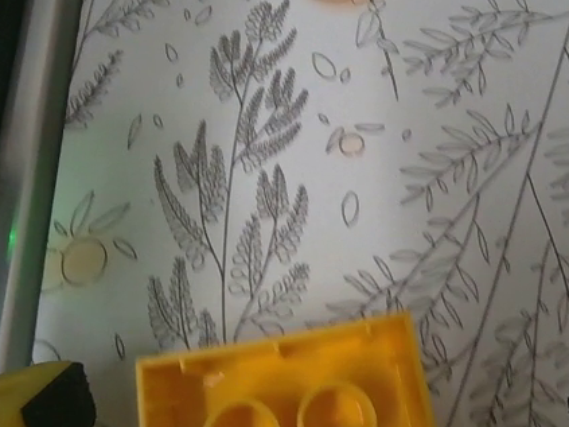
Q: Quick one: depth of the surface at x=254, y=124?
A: About 5.2 inches.
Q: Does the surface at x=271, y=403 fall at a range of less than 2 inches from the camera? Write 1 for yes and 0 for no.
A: 0
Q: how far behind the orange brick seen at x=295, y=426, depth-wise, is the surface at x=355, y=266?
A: Something like 0.9 inches.
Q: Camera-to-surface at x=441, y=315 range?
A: The camera is 4.5 inches from the surface at x=441, y=315.
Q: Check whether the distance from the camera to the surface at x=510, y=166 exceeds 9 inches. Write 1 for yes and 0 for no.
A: 0
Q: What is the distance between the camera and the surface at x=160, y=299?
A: 4.7 inches or so.
